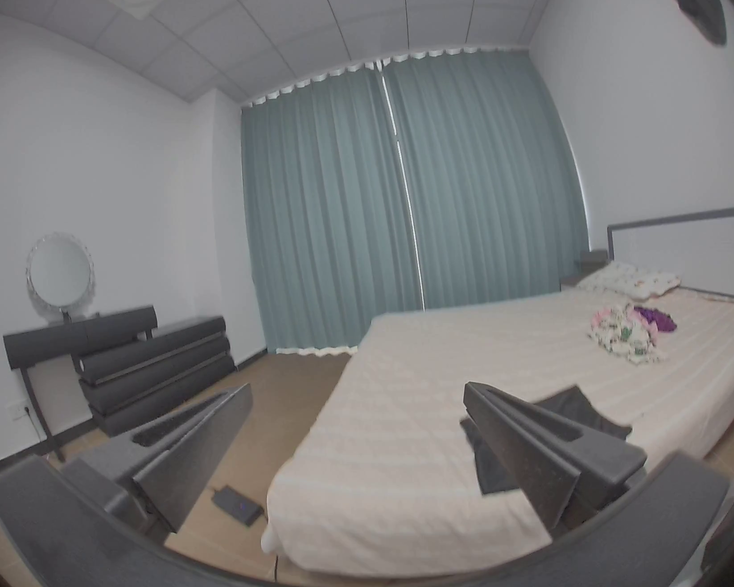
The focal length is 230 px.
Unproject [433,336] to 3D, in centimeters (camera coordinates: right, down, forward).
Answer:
(32.6, 21.3, 112.5)

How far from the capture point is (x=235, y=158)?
1.962 metres

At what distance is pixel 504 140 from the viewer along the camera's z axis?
1632 mm

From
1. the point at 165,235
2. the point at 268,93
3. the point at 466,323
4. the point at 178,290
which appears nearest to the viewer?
the point at 466,323

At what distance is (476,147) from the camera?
169.5cm

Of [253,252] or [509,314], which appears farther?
[253,252]

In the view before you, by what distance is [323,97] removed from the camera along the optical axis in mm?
1837

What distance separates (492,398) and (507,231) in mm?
2139

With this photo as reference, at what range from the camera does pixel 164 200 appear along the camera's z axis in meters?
1.513

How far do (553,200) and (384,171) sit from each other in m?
1.564

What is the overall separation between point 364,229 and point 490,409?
2032mm

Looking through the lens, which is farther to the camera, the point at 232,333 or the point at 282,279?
the point at 282,279

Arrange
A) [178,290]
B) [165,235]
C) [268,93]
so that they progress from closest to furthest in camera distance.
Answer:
[165,235] < [178,290] < [268,93]

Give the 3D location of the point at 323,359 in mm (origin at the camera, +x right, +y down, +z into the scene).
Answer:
(-407, 623, 2125)

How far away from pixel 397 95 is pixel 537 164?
4.708ft

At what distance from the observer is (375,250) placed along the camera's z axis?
202.0 centimetres

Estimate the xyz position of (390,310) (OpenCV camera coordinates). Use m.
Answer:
(0.208, 0.153, 2.069)

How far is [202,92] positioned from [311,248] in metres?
2.109

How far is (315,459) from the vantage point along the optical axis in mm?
428

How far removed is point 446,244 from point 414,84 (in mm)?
1592

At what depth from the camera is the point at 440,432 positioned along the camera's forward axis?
1.556 ft

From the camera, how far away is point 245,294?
6.932ft

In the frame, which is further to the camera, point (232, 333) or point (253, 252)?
point (253, 252)
